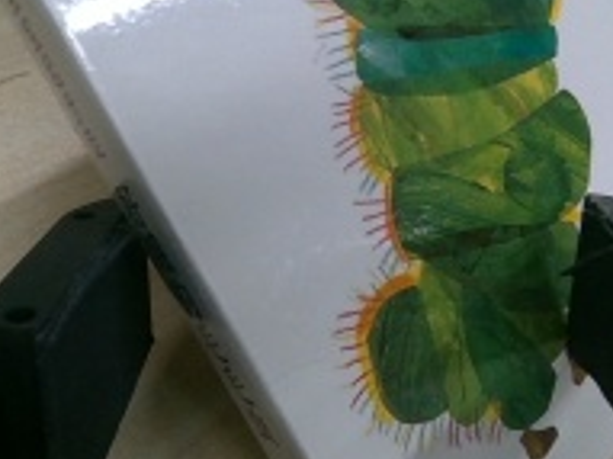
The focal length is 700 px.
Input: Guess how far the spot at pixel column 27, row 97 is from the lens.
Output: 122 millimeters.
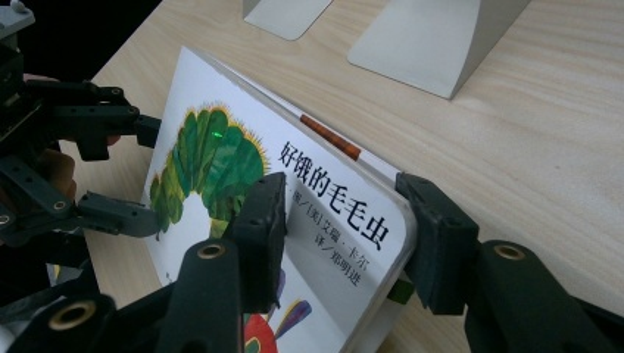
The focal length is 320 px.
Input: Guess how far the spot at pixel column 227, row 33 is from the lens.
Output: 314 millimeters.
